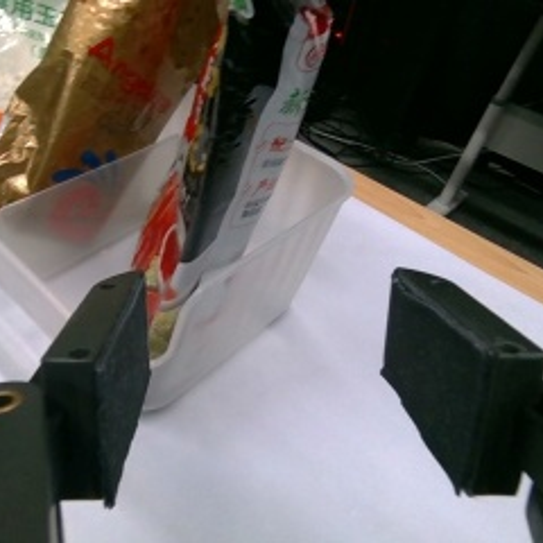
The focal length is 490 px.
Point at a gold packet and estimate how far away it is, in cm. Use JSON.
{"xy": [100, 93], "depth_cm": 23.4}
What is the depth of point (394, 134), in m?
1.729
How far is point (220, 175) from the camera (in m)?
0.143
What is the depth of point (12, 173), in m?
0.238
